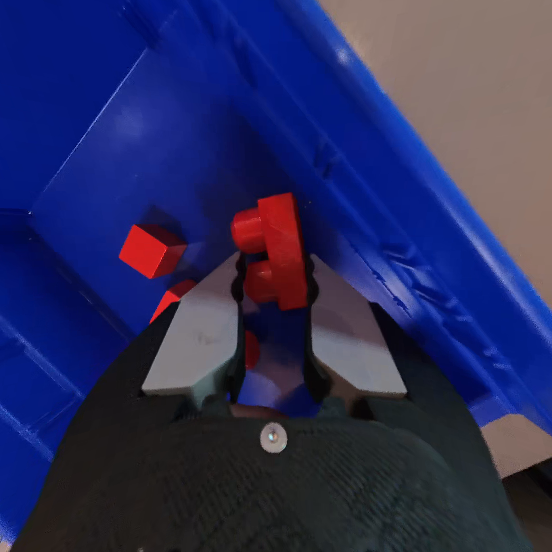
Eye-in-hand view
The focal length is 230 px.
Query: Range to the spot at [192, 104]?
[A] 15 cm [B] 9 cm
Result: A
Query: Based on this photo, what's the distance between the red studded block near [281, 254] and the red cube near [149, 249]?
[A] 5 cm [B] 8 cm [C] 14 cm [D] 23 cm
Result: B
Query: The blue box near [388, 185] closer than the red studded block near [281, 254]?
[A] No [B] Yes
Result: B
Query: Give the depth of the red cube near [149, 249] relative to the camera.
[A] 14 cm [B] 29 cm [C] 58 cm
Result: A
